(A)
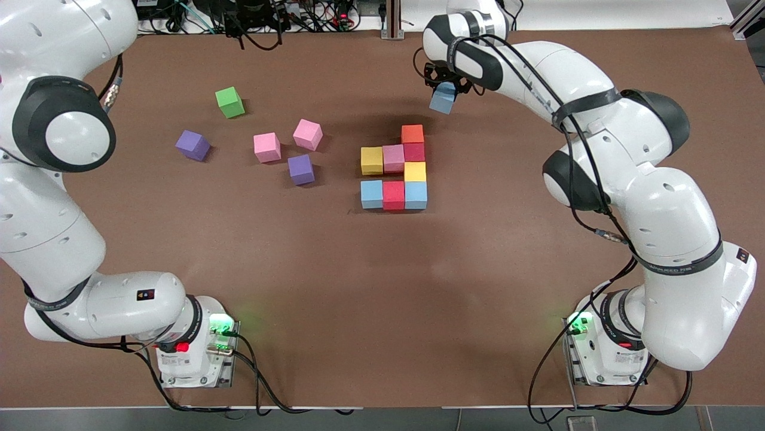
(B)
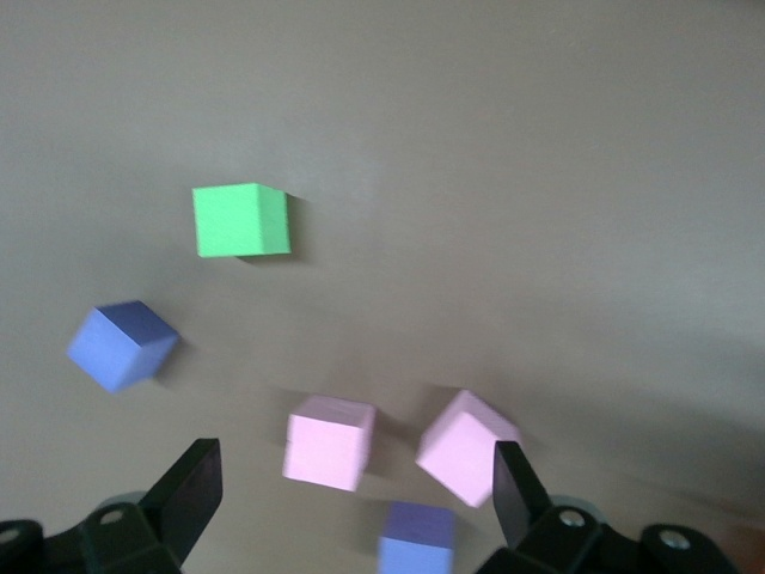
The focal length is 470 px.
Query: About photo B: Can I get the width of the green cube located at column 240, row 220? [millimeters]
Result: 61
